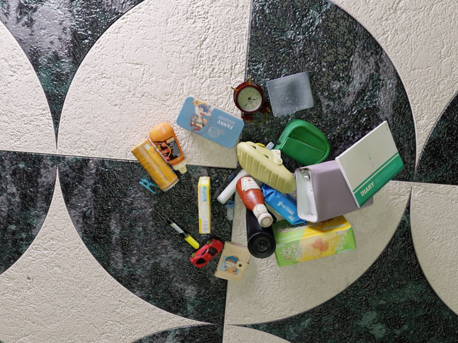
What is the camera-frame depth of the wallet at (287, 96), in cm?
115.3
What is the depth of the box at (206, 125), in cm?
116.2
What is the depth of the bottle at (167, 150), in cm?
118.2
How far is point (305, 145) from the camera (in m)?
1.15
